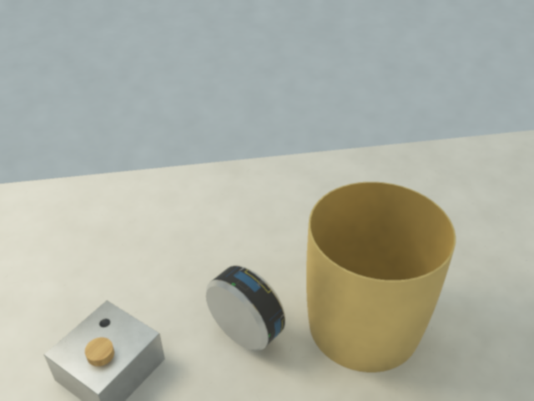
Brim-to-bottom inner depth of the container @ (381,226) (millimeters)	139
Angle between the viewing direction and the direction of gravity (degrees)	49
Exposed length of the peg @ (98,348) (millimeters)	9
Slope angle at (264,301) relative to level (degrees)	40
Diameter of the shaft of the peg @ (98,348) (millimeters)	26
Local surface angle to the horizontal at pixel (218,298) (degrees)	90
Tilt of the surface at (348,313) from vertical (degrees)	1
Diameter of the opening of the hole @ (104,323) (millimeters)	11
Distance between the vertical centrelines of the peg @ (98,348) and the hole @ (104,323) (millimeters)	36
